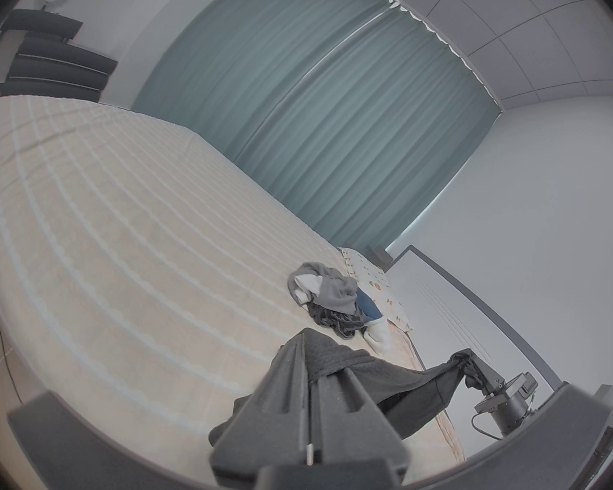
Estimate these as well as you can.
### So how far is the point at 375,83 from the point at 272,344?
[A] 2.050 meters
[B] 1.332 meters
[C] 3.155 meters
A

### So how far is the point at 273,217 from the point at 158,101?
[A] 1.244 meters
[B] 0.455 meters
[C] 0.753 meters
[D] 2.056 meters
D

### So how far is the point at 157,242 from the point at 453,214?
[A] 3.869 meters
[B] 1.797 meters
B

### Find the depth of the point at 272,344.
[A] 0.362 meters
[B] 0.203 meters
A

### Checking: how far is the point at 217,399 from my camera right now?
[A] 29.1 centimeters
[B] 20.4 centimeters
B

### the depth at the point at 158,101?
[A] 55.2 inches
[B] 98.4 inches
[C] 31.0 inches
A

